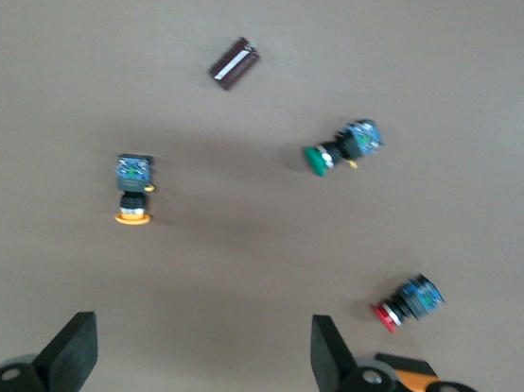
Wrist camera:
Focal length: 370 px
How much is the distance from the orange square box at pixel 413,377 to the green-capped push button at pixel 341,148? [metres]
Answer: I'd say 0.320 m.
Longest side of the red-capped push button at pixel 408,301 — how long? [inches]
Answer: I'd put the red-capped push button at pixel 408,301 at 3.1 in.
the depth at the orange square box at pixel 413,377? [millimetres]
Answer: 472 mm or so.
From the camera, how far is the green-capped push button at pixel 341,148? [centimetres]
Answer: It's about 40.5 cm away.
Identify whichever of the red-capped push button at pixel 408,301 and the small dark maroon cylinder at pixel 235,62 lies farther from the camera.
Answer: The more distant is the red-capped push button.
